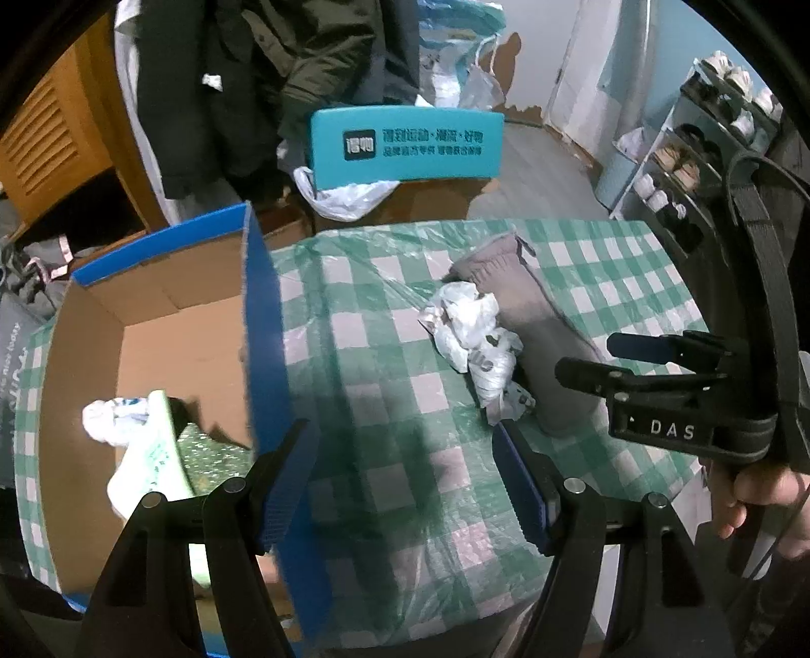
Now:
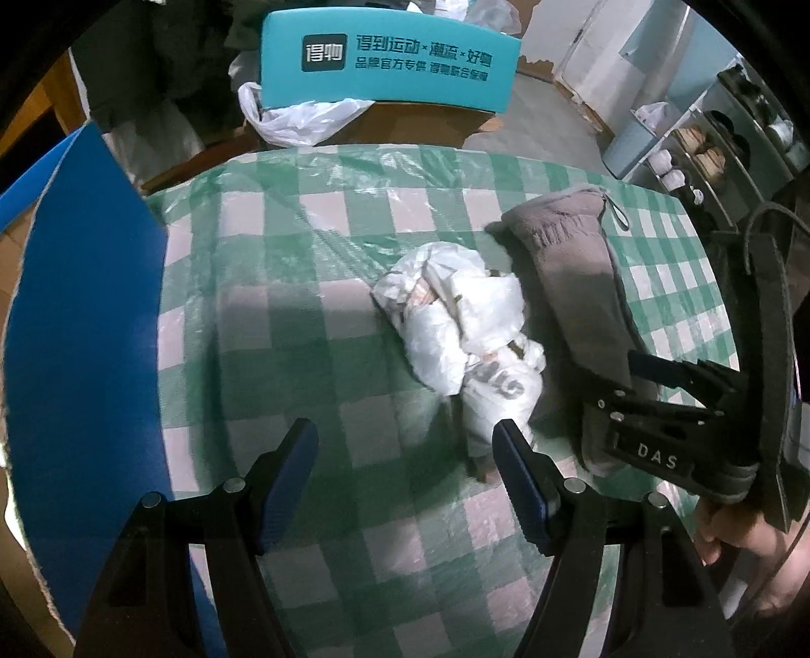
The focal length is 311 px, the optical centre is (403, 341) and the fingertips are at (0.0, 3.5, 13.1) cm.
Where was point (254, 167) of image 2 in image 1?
[338, 240]
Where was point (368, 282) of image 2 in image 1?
[419, 309]
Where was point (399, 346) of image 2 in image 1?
[436, 348]
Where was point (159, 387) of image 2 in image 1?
[288, 376]
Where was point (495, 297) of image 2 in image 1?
[478, 312]
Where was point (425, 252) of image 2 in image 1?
[443, 291]
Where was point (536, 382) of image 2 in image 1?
[507, 359]
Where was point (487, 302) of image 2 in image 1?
[472, 317]
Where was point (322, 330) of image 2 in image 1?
[397, 337]
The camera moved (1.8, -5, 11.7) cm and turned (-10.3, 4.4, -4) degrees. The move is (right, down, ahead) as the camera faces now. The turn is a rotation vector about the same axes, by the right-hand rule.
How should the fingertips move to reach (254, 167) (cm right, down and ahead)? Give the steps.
In image 1: (338, 240)
Lens distortion: too large to triangulate
Depth by eye ≈ 17.2 cm
Right of the camera ≈ -10.2 cm
Down from the camera ≈ -11.9 cm
From the fingertips = (right, down, depth) - fingertips = (-10.2, -11.9, 17.2) - (0.0, 3.5, 13.1) = (-10.2, -15.4, 4.1) cm
Would the fingertips close on that exact spot? no
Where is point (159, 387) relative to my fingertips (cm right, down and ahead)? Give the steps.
In image 1: (288, 376)
Lens distortion: too large to triangulate
Depth by eye ≈ 13.6 cm
Right of the camera ≈ -13.9 cm
Down from the camera ≈ 2.7 cm
From the fingertips = (right, down, depth) - fingertips = (-13.9, 2.7, 13.6) - (0.0, 3.5, 13.1) = (-13.9, -0.8, 0.5) cm
Would the fingertips close on that exact spot? no
